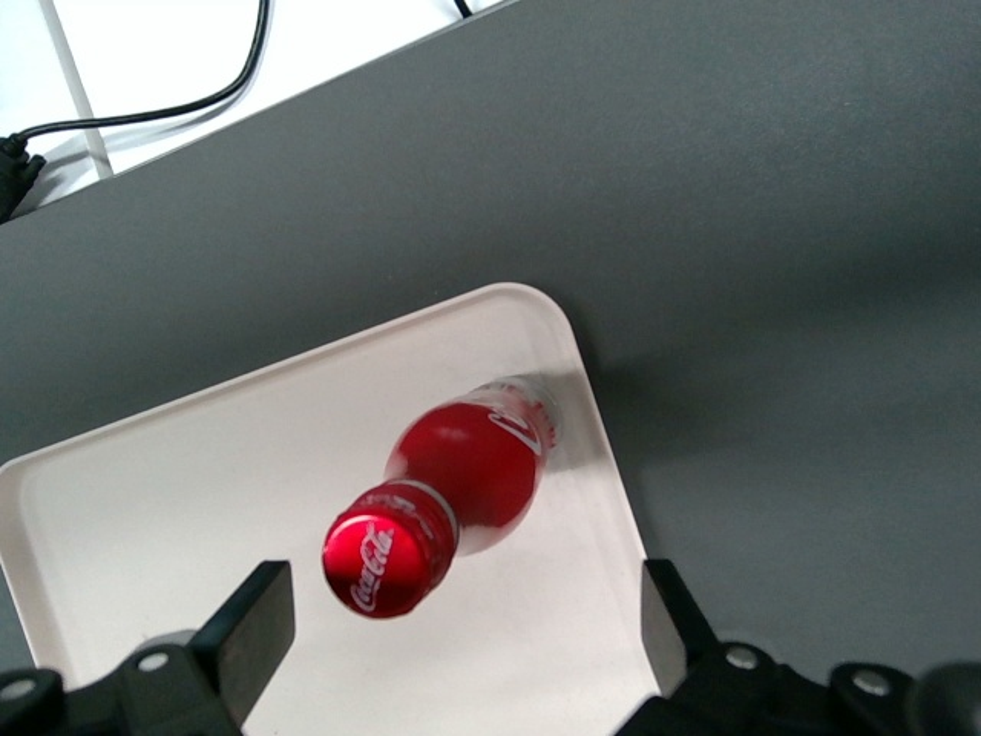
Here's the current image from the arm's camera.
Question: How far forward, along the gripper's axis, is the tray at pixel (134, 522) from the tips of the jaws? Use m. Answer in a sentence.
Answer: To be level with the tray at pixel (134, 522), the gripper must still advance 0.185 metres.

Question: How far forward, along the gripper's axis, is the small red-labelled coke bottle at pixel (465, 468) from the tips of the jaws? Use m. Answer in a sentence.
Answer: To be level with the small red-labelled coke bottle at pixel (465, 468), the gripper must still advance 0.019 metres.

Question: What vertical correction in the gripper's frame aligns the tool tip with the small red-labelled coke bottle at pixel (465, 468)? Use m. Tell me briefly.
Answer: Move the gripper 0.022 metres up.

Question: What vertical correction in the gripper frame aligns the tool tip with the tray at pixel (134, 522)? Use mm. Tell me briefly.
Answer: The gripper should go 62 millimetres down.

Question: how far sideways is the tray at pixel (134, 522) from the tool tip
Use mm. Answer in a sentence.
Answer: The TCP must translate sideways to align with the tray at pixel (134, 522), by 207 millimetres to the left.

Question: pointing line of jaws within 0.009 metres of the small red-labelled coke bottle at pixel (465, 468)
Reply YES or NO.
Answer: NO

